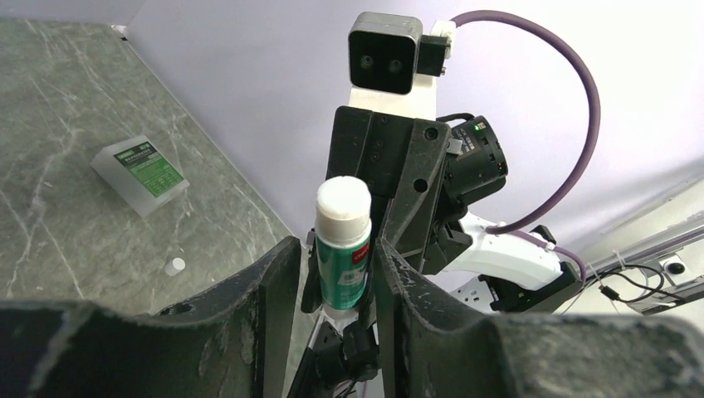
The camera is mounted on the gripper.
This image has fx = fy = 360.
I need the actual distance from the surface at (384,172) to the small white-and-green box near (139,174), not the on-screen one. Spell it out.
forty-four centimetres
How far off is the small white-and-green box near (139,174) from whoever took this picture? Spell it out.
fifty-one centimetres
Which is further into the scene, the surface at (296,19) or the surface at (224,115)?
the surface at (224,115)
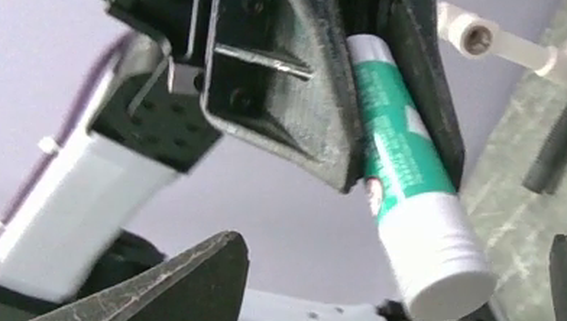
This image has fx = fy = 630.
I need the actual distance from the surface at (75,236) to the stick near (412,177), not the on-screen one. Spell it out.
thirty-four centimetres
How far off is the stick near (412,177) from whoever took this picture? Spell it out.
fourteen centimetres
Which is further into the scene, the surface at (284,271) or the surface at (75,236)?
the surface at (284,271)
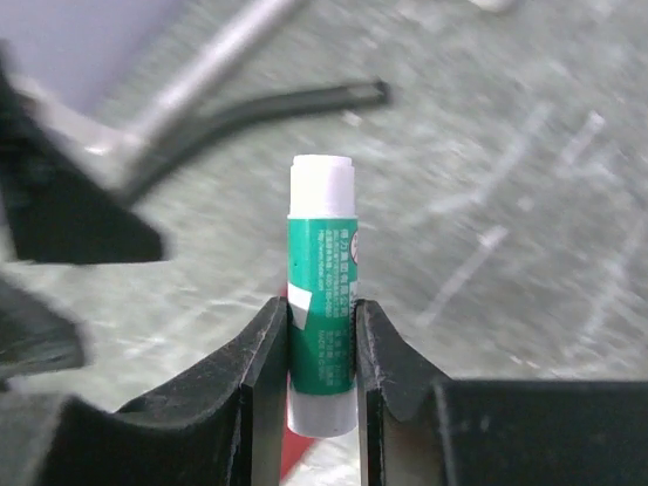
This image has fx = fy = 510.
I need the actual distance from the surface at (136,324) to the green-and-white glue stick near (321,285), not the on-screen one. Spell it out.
forty-two centimetres
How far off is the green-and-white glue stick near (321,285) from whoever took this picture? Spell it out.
fourteen centimetres
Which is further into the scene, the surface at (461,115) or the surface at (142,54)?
the surface at (142,54)
